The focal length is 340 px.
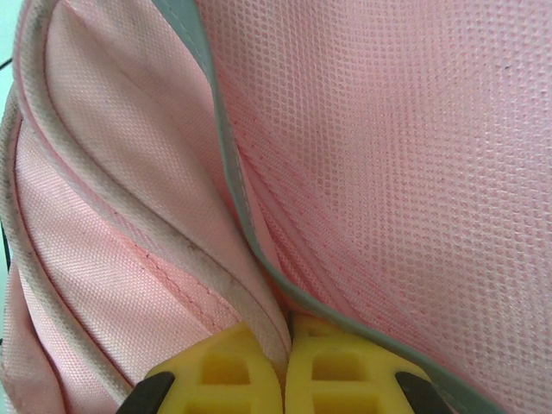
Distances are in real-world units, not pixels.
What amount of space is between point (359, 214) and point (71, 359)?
94mm

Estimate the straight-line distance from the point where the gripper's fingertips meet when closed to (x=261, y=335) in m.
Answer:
0.021

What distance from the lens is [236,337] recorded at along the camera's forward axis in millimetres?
77

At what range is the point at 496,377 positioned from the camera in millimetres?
83

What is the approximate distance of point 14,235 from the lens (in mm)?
97

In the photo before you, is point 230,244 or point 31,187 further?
point 31,187

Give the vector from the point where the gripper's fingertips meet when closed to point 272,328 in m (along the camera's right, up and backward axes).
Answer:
(-0.003, 0.009, 0.019)

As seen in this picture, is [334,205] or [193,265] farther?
[334,205]

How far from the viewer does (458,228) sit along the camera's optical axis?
0.086 metres

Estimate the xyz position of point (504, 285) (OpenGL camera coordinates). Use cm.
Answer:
(5.6, -1.8, -8.3)

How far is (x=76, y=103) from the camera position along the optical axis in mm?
82

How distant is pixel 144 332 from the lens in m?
0.092

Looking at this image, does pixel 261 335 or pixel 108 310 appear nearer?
pixel 261 335

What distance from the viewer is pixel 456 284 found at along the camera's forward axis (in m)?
0.085

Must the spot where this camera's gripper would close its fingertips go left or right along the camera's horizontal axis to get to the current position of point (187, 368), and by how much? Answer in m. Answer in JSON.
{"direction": "left", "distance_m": 0.019}

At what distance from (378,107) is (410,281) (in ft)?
0.158

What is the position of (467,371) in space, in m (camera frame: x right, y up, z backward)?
(0.048, -0.040, -0.085)

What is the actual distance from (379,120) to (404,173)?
0.017m

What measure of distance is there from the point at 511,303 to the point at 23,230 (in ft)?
0.439

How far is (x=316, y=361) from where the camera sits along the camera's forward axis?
6.9cm

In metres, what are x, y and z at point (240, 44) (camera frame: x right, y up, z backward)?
(-0.010, 0.045, -0.092)

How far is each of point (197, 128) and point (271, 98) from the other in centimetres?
2.2

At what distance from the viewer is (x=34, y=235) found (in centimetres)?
9.9

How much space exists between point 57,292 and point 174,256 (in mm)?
49
